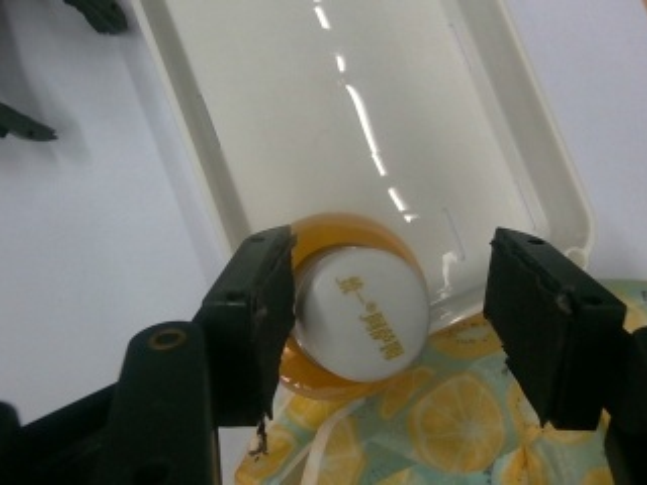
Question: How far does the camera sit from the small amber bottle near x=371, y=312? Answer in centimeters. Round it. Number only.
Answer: 10

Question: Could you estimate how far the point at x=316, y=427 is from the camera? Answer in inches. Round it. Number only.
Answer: 9

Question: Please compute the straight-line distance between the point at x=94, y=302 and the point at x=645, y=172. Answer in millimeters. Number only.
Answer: 369

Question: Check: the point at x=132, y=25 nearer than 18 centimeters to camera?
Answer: Nope.

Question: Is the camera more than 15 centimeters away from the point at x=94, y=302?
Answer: Yep.

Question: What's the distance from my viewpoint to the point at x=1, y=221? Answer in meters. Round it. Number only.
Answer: 0.25

